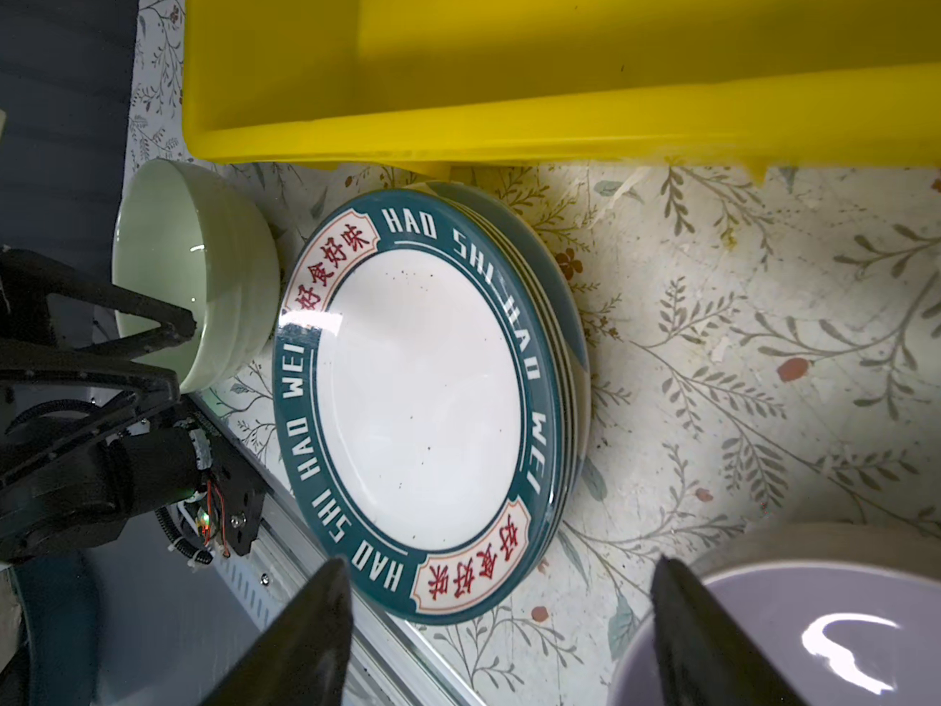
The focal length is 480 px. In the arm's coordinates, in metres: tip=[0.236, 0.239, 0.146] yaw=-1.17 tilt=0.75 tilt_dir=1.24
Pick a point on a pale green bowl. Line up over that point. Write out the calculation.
Pale green bowl: at (174, 248)
Spot straight below the gripper: (679, 437)
Gap right in the image: about -0.387 m
Gap up in the image: about 0.100 m
Image right, in the arm's axes = (cos(yaw), sin(yaw)) = (cos(-1.17), sin(-1.17)) = (0.390, -0.921)
Image up, in the arm's axes = (-sin(yaw), cos(yaw)) = (0.921, 0.390)
Move = gap right * image right + gap up * image up = -0.387 * (0.390, -0.921) + 0.100 * (0.921, 0.390) = (-0.059, 0.395) m
Target = tip + move = (0.236, 0.239) + (-0.059, 0.395) = (0.177, 0.634) m
Distance to move = sqrt((-0.059)^2 + 0.395^2) = 0.399 m
Lined up before the move (within 0.02 m)? 0.399 >= 0.02, so no
